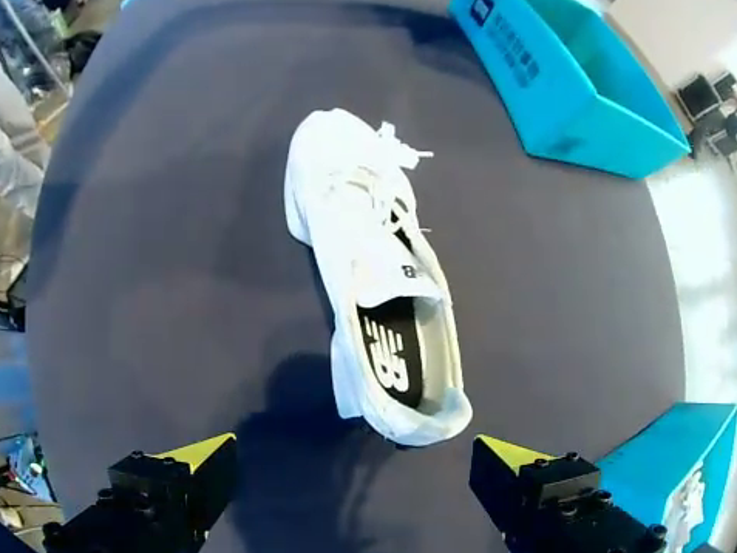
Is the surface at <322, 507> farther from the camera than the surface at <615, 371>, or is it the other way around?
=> the surface at <615, 371>
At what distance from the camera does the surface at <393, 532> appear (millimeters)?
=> 241 mm
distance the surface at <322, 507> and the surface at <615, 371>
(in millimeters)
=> 394 mm
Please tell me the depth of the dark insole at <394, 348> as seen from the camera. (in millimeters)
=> 248 mm
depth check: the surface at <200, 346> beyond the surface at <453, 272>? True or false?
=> false
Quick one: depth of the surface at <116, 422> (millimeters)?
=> 221 mm
